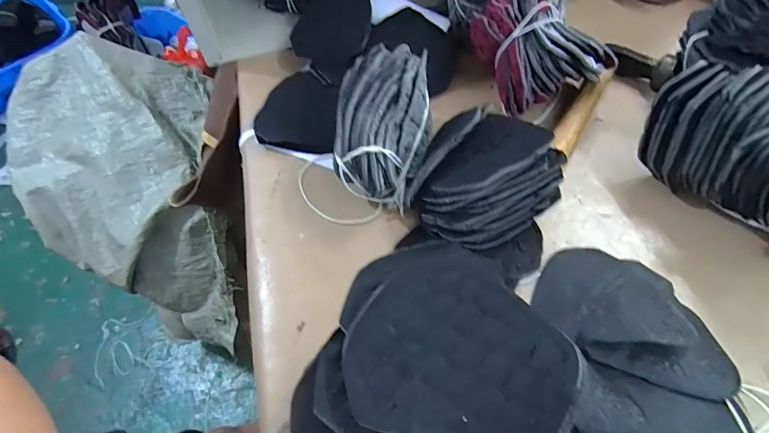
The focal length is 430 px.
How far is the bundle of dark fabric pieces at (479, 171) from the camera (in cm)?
34.5
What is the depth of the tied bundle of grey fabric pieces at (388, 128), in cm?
36.8
